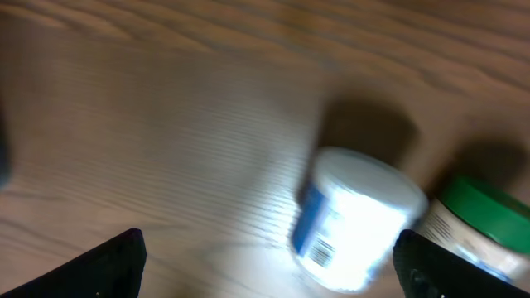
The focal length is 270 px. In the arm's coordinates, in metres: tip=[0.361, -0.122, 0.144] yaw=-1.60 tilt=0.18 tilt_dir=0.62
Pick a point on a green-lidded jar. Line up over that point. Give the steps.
Green-lidded jar: at (475, 223)
Where the gripper would land: (284, 134)
Error right in the picture ≈ 0.135 m
Error up in the picture ≈ -0.043 m
Picture right, in the arm's axes = (cos(yaw), sin(yaw)) = (cos(-1.60), sin(-1.60)) = (-0.029, -1.000)
Picture up, in the arm's axes = (-sin(yaw), cos(yaw)) = (1.000, -0.029)
Move = error right × picture right + error up × picture up = 0.135 × (-0.029, -1.000) + (-0.043) × (1.000, -0.029) = (-0.047, -0.134) m
Target = tip + move = (0.361, -0.122) + (-0.047, -0.134) = (0.314, -0.256) m
Length of the move = √((-0.047)² + (-0.134)²) = 0.142 m
Already lined up (within 0.02 m)? 0.142 ≥ 0.02, so no
